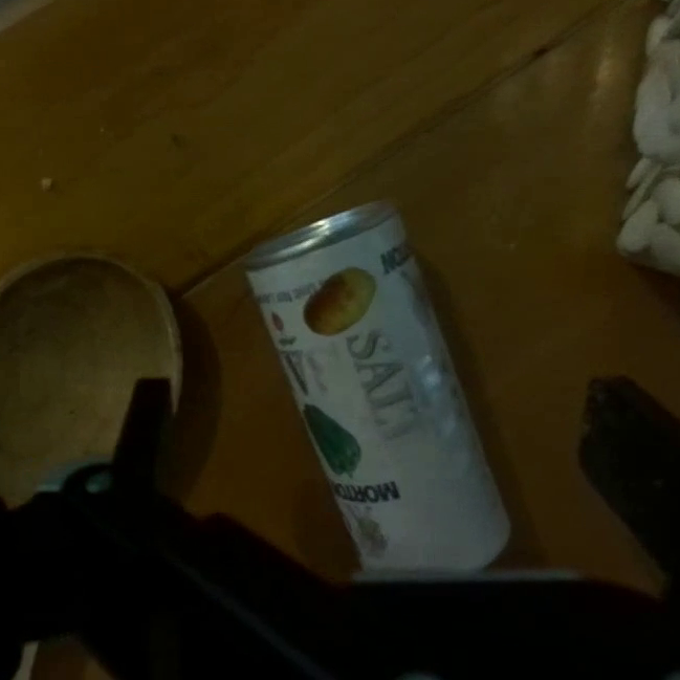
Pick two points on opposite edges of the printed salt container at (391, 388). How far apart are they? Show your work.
Real span ≈ 3.8 cm
Opposite edges: (306, 431), (456, 373)
Span in pixels = √((456 − 306)² + (431 − 373)²) = 161 px
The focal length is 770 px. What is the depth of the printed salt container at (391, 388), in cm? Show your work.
Distance = focal length × real span ÷ span in pixels = 770 × 3.8 ÷ 161 = 18.2 cm
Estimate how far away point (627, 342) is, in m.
0.230
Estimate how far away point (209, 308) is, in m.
0.204
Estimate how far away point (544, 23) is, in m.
0.216
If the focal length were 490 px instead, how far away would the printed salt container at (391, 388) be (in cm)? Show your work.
Distance = focal length × real span ÷ span in pixels = 490 × 3.8 ÷ 161 = 11.6 cm
